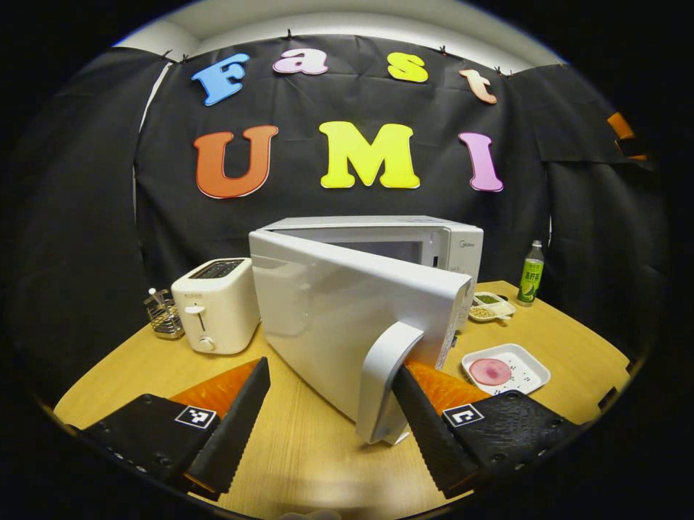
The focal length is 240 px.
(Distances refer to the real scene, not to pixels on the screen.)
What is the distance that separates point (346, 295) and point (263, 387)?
100 millimetres

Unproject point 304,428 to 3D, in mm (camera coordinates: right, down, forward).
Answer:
(-49, 240, 212)

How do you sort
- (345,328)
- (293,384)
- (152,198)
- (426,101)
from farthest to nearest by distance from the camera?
(426,101) → (152,198) → (293,384) → (345,328)

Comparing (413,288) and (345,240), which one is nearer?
(413,288)

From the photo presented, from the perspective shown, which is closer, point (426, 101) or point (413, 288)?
point (413, 288)

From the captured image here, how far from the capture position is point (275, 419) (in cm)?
22.3

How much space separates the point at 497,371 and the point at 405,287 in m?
0.329

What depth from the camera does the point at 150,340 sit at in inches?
13.37

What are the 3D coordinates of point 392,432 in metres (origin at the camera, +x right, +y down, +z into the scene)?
(0.044, 0.177, 0.150)

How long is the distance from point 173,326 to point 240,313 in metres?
0.187

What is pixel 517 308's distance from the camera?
0.501m

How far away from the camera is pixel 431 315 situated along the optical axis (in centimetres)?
12.7

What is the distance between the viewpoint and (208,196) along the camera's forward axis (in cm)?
63.9

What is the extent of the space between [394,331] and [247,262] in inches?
16.04

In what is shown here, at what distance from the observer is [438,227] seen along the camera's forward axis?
38.1 cm

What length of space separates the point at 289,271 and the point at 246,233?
525mm

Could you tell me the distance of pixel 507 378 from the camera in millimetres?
263

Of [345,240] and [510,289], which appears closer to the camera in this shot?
[345,240]

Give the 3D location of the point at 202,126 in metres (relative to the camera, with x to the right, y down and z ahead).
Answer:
(-0.507, -0.551, 0.576)

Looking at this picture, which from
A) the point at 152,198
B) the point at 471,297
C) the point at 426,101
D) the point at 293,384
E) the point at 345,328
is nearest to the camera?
the point at 345,328

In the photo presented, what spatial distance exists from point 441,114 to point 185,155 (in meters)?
0.974

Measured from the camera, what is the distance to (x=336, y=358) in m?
0.210

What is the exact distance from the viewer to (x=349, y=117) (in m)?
0.676
